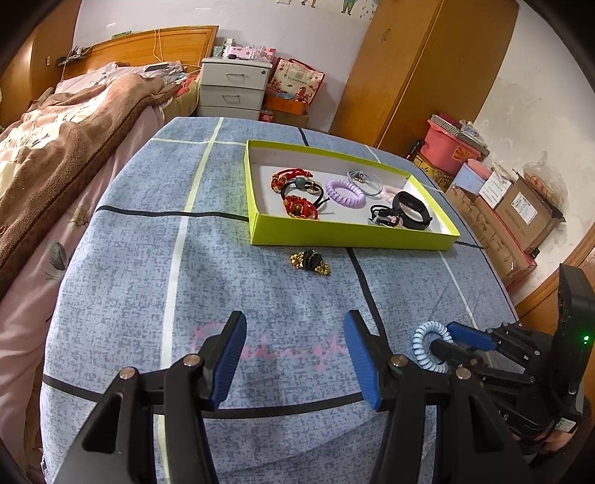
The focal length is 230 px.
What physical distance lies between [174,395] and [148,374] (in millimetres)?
23

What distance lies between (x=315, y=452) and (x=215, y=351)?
92 millimetres

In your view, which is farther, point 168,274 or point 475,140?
point 475,140

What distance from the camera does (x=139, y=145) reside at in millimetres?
500

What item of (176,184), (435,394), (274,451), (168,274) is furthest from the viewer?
(176,184)

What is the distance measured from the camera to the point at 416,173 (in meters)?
0.463

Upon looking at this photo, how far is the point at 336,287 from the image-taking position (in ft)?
0.617

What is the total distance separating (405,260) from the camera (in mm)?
237

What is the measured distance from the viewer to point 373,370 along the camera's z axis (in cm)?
7.1

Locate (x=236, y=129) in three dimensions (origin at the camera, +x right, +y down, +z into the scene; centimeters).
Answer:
(-10.4, -19.5, 35.3)

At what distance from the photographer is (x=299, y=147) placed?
28.9cm

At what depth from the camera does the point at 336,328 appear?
0.525ft

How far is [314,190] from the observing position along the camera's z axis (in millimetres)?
270

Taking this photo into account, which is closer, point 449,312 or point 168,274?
point 168,274

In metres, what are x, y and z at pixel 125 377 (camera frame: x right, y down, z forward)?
(-0.062, 0.047, 0.054)

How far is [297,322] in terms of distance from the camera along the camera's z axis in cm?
15.7

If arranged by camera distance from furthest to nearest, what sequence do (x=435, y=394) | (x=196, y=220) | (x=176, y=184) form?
(x=176, y=184)
(x=196, y=220)
(x=435, y=394)

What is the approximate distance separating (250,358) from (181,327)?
49mm

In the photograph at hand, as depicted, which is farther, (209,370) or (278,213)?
(278,213)

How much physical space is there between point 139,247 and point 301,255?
135 mm

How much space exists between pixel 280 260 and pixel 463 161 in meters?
1.238

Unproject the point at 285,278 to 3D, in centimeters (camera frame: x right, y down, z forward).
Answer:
(-0.9, 2.8, 17.8)
